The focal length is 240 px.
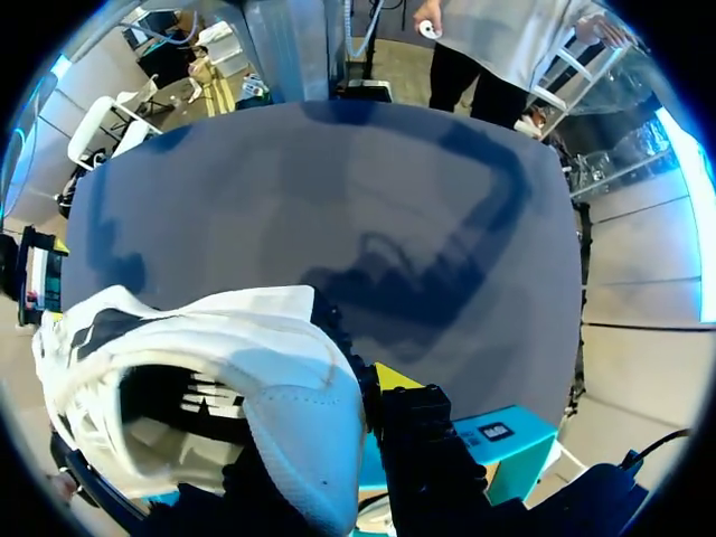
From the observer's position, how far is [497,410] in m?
0.364

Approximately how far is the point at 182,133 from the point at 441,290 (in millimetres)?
669

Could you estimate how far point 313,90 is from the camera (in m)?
0.638

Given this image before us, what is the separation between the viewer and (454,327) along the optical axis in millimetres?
373

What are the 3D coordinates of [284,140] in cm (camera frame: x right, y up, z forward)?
(-13.6, 25.6, 38.6)

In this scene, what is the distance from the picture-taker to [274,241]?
37.0cm

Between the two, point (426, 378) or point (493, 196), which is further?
point (493, 196)

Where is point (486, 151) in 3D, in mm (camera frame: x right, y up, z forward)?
(284, 267, 408)

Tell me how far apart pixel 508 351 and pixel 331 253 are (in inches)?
15.10

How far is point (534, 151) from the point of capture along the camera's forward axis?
0.421 metres

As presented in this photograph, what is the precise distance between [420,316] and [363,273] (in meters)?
0.116

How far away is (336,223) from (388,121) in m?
0.245

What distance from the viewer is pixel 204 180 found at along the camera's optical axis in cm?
37.3

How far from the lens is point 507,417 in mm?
324

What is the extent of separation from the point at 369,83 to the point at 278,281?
106.6 centimetres

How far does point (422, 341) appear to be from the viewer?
36.9 centimetres

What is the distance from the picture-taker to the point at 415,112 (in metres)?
0.406

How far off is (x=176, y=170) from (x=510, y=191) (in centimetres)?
72.7

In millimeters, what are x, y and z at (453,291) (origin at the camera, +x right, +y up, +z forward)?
(166, -29, 378)
